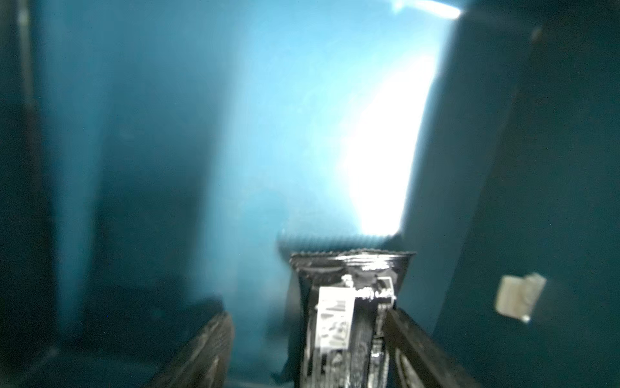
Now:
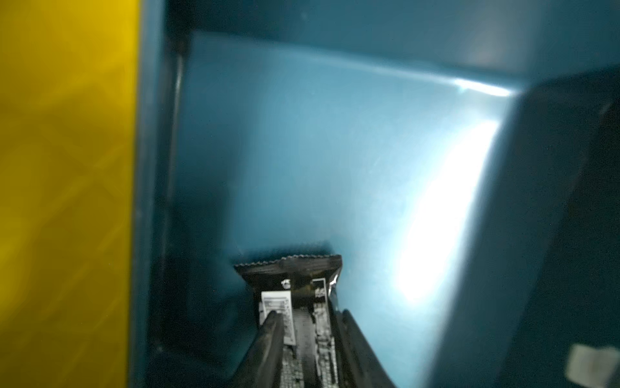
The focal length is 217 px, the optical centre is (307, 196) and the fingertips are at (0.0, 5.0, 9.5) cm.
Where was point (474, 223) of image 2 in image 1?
[419, 164]
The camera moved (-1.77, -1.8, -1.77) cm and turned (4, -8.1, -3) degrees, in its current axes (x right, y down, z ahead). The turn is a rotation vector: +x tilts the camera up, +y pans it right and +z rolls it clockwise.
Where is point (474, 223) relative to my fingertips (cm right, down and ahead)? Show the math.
Match in image 1: (419, 164)
Lens distortion: small, but non-square pixels can throw off triangulation
Estimated depth ≈ 10.1 cm
Right of the camera = (x - centre x) · depth / focal length = (474 - 307) · 10.1 / 217 = 7.8 cm
Down from the camera = (y - centre y) · depth / focal length = (223 - 196) · 10.1 / 217 = 1.3 cm
From the fingertips = (right, down, depth) - fingertips = (7.8, 1.3, 10.1) - (0.0, 5.0, 9.5) = (7.8, -3.7, 0.6) cm
Would the fingertips close on that exact spot? no
